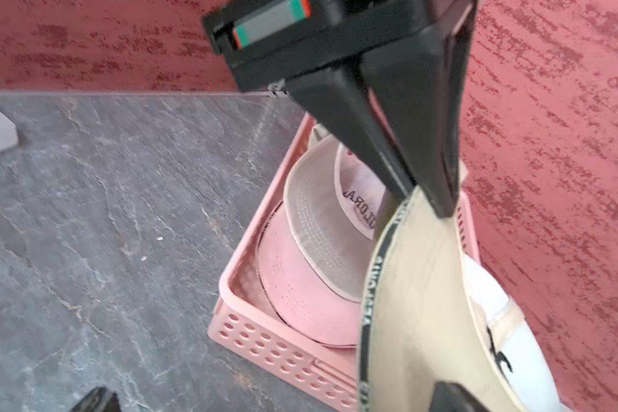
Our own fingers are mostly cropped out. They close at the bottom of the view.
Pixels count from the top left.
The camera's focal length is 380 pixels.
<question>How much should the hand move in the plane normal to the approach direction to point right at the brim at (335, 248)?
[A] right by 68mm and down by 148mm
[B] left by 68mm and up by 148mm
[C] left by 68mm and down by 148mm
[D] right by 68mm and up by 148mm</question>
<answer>A</answer>
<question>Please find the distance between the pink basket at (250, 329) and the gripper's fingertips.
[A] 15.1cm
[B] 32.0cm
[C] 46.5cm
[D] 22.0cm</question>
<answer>D</answer>
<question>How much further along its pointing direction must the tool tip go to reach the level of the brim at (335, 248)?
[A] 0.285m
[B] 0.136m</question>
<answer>A</answer>
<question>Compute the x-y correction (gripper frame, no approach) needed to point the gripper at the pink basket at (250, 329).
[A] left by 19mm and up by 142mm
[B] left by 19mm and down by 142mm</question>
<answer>B</answer>
